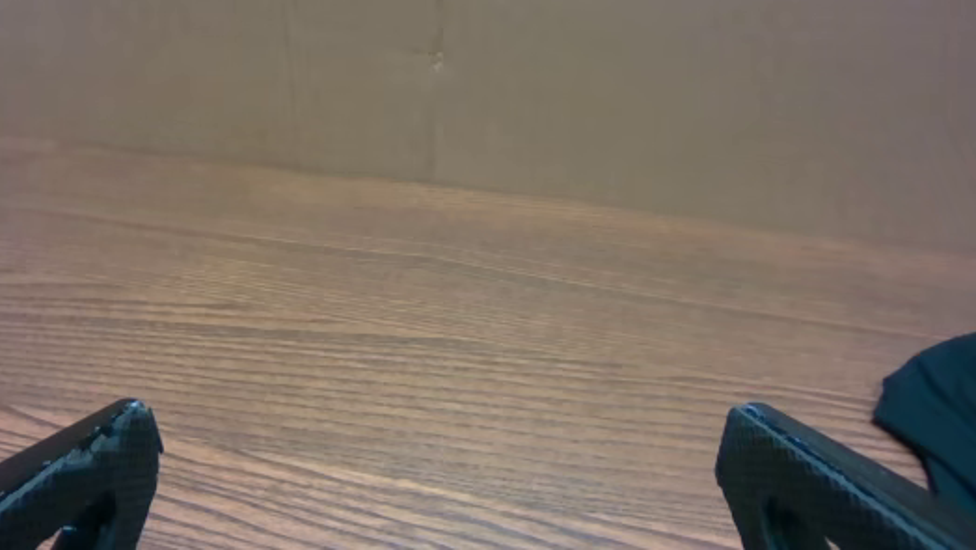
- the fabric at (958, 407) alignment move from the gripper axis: right 31 cm; down 19 cm
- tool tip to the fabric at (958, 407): 42 cm
